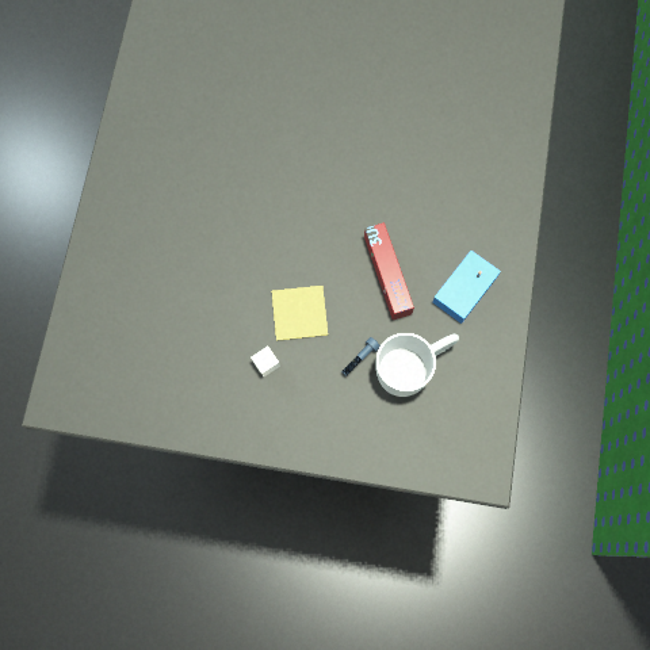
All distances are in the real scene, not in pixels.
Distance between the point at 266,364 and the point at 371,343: 13.7 cm
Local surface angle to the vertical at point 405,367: 90°
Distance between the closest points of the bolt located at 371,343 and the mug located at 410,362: 0.8 cm
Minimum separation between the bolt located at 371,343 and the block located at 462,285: 9.3 cm
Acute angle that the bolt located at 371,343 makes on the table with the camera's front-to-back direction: 48°
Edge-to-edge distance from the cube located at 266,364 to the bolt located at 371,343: 7.9 cm
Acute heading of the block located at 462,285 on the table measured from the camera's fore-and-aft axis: 42°
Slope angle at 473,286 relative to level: 0°
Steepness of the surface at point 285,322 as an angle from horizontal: 0°
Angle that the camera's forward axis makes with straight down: 15°
